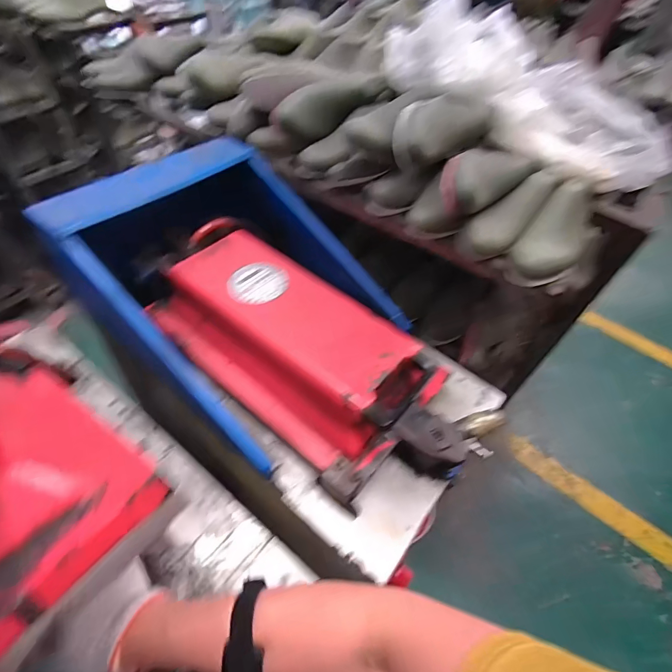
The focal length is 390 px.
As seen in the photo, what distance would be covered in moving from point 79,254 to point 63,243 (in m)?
0.027

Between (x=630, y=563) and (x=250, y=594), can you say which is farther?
(x=630, y=563)

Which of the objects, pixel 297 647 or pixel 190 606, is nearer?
pixel 297 647

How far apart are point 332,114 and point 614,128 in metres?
0.507

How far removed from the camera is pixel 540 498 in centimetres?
147.1

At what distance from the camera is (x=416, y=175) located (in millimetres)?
693

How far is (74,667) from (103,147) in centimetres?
168.5

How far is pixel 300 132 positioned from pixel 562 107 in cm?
49.8

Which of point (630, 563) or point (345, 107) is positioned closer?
point (345, 107)

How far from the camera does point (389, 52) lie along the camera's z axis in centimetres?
78.4

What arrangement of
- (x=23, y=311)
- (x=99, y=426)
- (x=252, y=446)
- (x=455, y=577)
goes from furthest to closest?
(x=23, y=311) → (x=455, y=577) → (x=252, y=446) → (x=99, y=426)

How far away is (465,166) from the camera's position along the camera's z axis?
23.91 inches

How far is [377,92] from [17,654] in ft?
3.051

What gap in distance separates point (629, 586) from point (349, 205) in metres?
1.607

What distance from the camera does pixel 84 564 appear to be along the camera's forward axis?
0.769 ft

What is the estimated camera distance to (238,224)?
761 millimetres

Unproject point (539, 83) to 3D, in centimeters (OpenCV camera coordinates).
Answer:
(38.8, -48.2, 76.3)

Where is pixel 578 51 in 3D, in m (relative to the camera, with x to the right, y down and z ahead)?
(0.824, -0.967, 1.365)

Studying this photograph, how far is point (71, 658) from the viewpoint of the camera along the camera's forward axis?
339mm

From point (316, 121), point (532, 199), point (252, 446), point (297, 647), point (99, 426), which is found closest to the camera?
point (297, 647)

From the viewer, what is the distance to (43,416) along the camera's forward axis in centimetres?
35.3

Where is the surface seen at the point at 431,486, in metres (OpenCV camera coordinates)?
(0.147, 0.231, 0.608)

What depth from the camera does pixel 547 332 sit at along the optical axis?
1.084 metres
